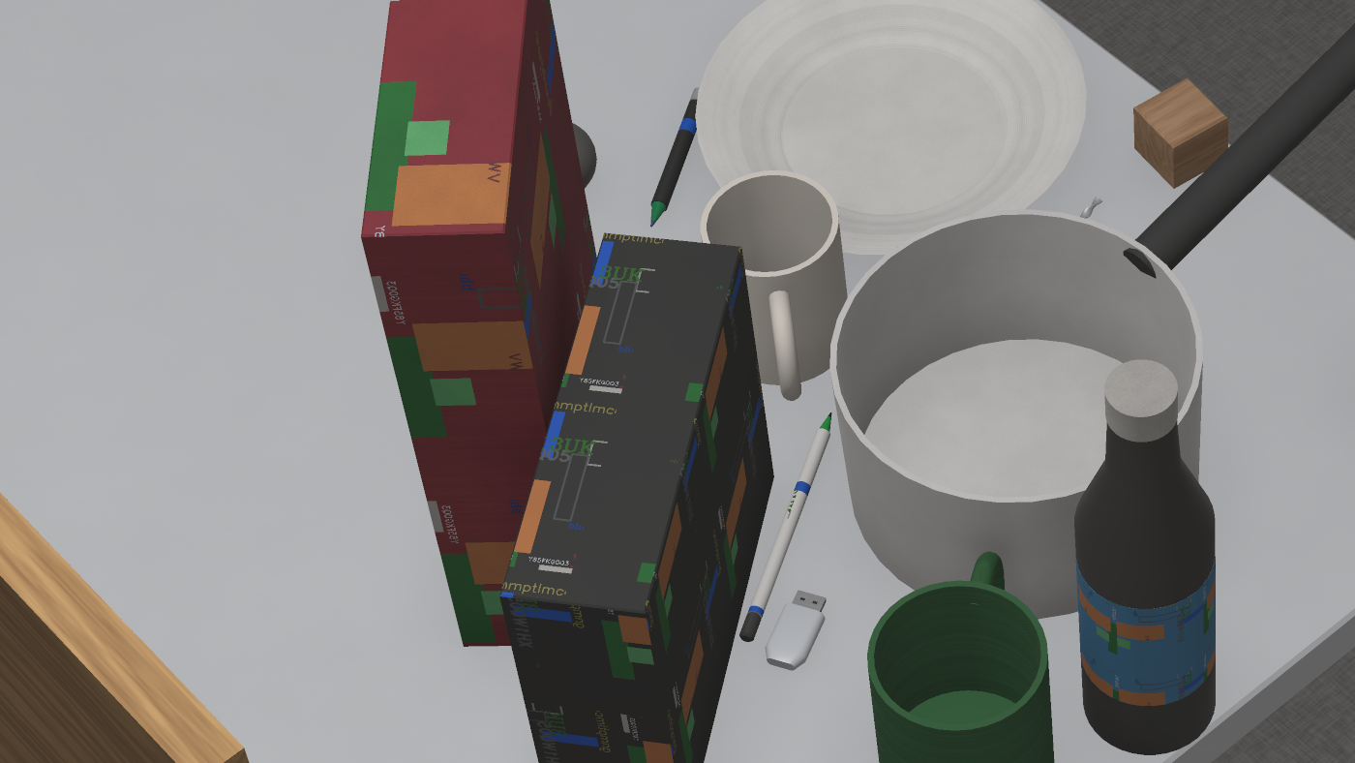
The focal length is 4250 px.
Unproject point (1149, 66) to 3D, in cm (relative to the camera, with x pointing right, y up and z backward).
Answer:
(33.8, 22.6, -304.6)

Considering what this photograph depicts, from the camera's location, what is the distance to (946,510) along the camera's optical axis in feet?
6.25

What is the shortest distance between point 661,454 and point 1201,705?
0.904 feet

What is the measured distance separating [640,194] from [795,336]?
0.15 meters

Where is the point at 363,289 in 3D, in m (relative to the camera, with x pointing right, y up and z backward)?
(-0.157, 0.046, -2.124)

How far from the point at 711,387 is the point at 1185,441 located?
0.739 feet

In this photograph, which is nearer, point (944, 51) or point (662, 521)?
point (662, 521)

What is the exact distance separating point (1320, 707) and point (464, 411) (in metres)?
1.01

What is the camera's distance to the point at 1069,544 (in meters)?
1.92

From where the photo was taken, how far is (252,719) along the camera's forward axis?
1971mm

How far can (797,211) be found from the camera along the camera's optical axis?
2.05 m

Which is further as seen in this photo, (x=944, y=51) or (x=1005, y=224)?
(x=944, y=51)

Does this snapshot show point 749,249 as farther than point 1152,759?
Yes

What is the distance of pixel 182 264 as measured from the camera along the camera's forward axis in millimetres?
2146

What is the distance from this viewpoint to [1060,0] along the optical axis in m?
3.09

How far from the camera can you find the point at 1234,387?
2031 millimetres

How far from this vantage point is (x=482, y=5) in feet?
5.97
